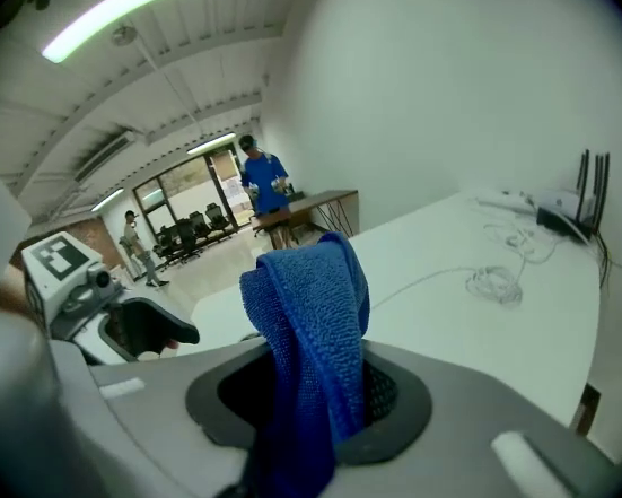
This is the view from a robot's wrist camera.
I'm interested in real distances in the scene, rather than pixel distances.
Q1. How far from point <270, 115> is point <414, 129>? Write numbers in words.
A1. Two hundred ninety-three centimetres

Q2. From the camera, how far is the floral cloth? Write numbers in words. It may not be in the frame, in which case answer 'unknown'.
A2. unknown

